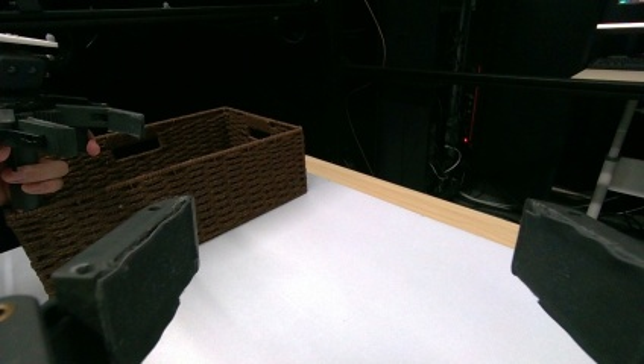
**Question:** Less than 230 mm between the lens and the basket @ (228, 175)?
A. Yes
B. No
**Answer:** B

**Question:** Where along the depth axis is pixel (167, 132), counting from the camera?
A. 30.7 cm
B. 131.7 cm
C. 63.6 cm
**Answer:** C

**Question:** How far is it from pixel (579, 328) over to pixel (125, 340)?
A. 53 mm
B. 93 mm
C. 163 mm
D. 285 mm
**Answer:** B

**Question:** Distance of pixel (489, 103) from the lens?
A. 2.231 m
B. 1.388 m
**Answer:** B

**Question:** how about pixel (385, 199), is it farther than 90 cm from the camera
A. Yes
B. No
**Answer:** B

